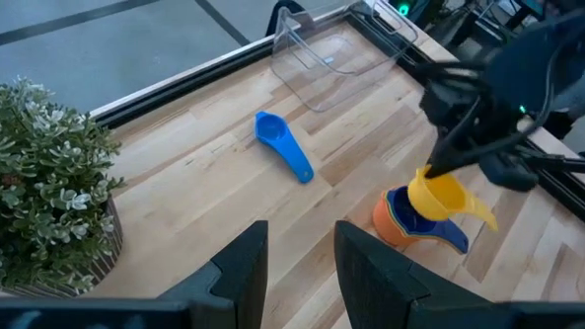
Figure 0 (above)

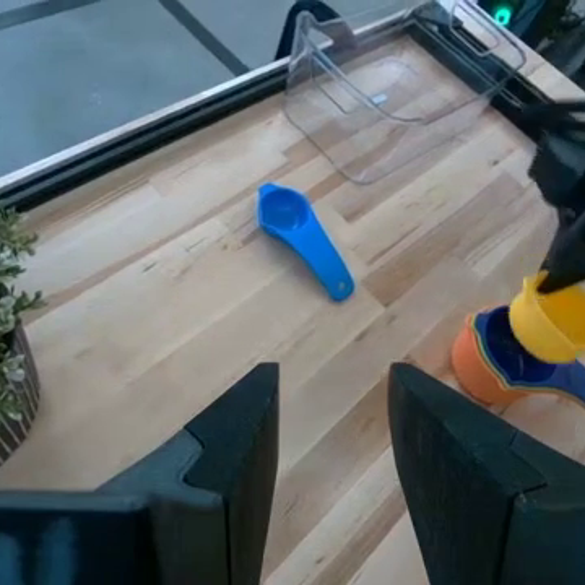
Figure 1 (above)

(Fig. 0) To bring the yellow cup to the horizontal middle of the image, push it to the left.
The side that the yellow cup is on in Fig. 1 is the right.
